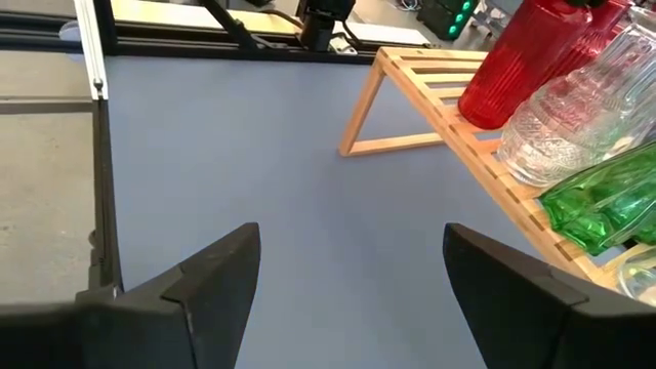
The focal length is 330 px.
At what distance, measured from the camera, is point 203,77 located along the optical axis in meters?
0.53

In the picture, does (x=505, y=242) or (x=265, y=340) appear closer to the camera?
(x=265, y=340)

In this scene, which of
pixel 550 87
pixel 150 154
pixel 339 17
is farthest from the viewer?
pixel 339 17

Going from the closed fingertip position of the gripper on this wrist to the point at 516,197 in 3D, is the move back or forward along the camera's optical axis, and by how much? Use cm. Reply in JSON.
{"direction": "forward", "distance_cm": 16.2}

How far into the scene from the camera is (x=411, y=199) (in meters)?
0.48

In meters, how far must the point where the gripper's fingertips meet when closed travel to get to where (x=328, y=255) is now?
0.28

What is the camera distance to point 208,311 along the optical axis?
0.06 m

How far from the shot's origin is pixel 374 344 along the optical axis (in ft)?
1.09

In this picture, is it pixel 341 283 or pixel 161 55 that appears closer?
pixel 341 283

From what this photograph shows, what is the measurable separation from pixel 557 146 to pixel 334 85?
1.393 ft

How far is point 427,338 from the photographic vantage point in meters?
0.35

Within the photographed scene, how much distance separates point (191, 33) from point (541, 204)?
1.889ft

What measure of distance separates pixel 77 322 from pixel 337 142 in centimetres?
48.9

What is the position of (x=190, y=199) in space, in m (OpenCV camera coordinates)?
(-0.156, 0.020, 0.379)

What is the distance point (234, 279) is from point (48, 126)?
170.7 centimetres

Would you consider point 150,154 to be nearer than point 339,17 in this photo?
Yes

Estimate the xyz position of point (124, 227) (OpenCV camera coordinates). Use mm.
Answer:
(-206, 46, 338)

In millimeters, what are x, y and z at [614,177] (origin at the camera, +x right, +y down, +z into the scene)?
(206, -3, 236)

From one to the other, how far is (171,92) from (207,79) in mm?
66

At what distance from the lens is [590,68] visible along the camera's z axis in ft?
0.81

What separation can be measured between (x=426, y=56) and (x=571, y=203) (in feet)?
0.76

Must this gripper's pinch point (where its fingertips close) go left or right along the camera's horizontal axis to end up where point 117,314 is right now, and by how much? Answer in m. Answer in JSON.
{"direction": "left", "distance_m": 0.034}

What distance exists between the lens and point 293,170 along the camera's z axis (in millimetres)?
454

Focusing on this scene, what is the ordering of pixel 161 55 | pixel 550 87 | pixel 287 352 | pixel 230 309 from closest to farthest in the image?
pixel 230 309
pixel 550 87
pixel 287 352
pixel 161 55

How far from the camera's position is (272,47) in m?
0.60

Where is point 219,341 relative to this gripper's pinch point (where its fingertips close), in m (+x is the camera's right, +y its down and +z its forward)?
(-0.031, 0.012, -0.047)

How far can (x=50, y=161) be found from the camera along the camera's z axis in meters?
1.25
